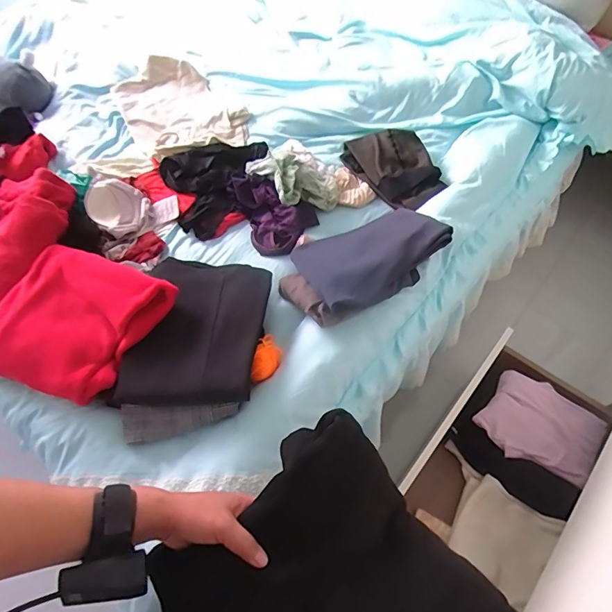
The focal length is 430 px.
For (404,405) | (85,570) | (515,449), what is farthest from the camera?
(404,405)

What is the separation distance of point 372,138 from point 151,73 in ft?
2.22

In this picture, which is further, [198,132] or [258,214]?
[198,132]

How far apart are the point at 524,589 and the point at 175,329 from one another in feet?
3.29

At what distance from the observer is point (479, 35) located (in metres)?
1.29

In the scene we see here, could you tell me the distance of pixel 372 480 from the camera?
482mm

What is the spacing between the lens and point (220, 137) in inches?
46.64

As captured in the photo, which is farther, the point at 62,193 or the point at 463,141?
the point at 463,141

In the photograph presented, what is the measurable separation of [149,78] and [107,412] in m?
0.99

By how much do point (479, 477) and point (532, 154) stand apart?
883mm

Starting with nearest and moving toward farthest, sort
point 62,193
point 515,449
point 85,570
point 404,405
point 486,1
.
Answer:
point 85,570 → point 62,193 → point 515,449 → point 486,1 → point 404,405

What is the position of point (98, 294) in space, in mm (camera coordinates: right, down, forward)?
(-393, -22, 823)

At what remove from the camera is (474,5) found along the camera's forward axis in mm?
1316

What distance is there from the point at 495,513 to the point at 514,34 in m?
1.36

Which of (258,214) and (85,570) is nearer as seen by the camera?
(85,570)

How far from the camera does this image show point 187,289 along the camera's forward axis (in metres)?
0.89

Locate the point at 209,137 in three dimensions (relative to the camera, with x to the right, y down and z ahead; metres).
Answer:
(-0.260, -0.454, 1.165)

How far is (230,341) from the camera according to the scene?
0.80m

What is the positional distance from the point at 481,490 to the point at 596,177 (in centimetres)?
158.0

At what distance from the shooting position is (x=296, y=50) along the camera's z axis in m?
1.44

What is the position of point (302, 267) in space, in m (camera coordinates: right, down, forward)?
(-0.007, -0.083, 0.935)

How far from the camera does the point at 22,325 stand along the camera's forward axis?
79.1 cm

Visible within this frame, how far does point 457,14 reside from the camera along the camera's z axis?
1.33 meters
